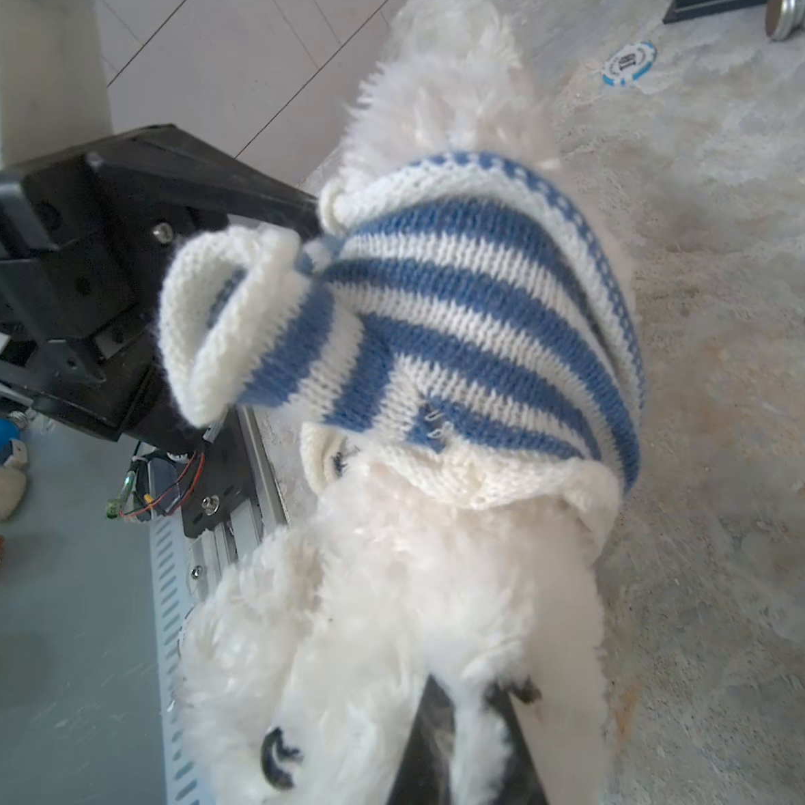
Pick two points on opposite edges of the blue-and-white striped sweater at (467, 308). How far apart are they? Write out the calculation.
True size ≈ 9.5 cm
Opposite edges: (175, 262), (636, 335)
Size in pixels = √((636 − 175)² + (335 − 262)²) = 467 px
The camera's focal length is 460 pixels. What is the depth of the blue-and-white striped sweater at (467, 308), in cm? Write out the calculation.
Distance from the camera = focal length × true size ÷ size in pixels = 460 × 9.5 ÷ 467 = 9.4 cm
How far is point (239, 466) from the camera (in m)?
0.384
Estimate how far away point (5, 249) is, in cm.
14.0
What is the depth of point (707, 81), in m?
0.324
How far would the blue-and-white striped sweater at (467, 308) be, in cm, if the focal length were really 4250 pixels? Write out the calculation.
Distance from the camera = focal length × true size ÷ size in pixels = 4250 × 9.5 ÷ 467 = 86.5 cm
